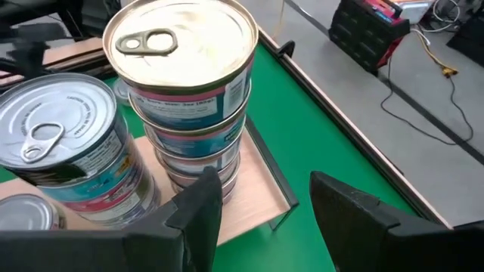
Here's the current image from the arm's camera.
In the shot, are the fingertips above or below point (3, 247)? In the shot, the fingertips are above point (3, 247).
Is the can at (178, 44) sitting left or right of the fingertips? left
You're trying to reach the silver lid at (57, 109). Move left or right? Should be left.
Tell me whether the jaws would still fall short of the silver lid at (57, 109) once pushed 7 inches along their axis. no
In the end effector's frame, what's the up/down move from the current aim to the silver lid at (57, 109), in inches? Go 0.5 inches up.
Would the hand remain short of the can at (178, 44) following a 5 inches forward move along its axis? no
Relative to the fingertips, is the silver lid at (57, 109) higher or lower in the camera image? In the camera image, the silver lid at (57, 109) appears higher than the fingertips.
